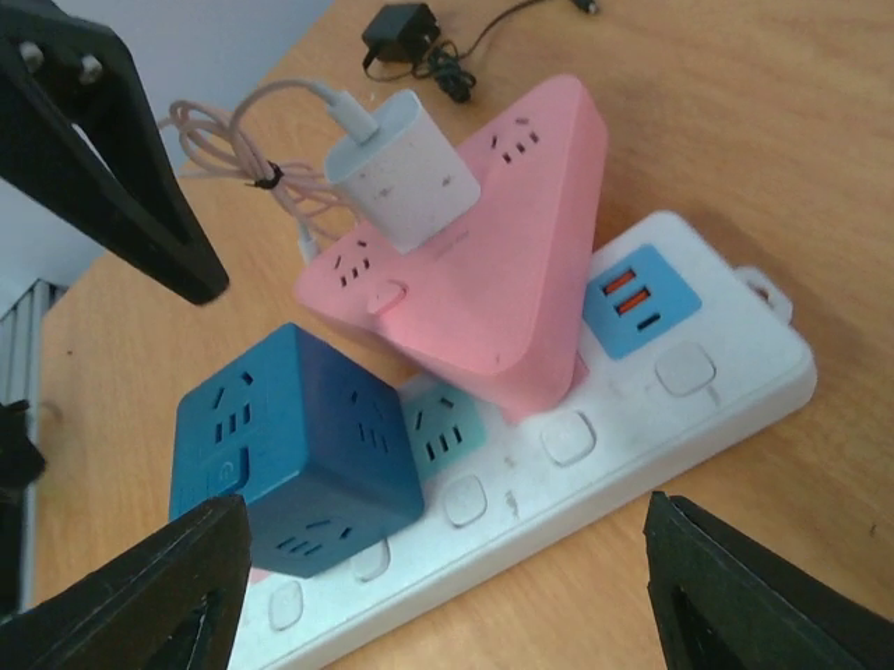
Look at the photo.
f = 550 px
Test item: indicate whether the blue plug cube @ (294,429) is located left or right of the gripper. Answer in a sentence.
I'd say left.
Determine whether the white plug or the pink power strip is closer to the gripper's fingertip. Tell me briefly.
the pink power strip
Quick check: fingertips to the blue plug cube @ (294,429), along the approach axis, how far? Tell me briefly.
Close to 2.3 in.
